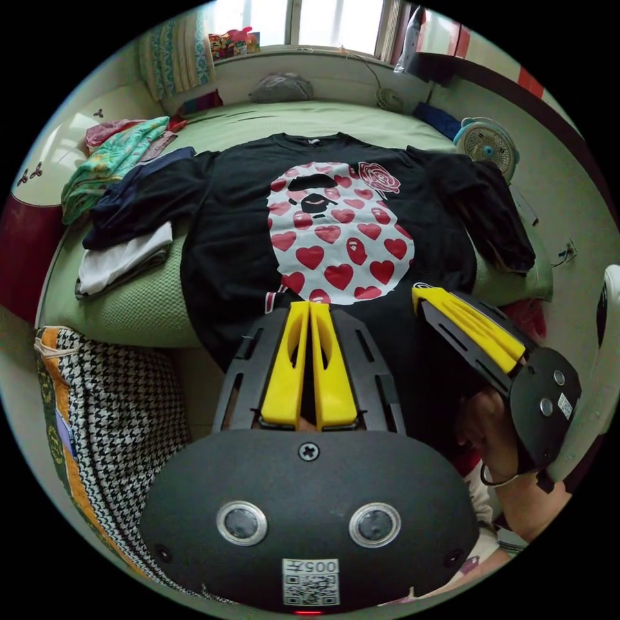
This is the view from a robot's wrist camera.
depth of the spot at pixel (438, 263) (metres) = 0.251
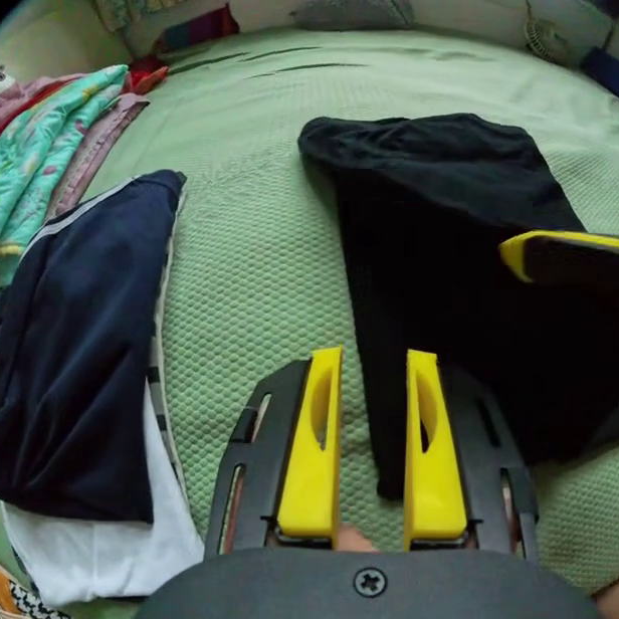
depth of the spot at pixel (260, 361) (metres) = 0.189
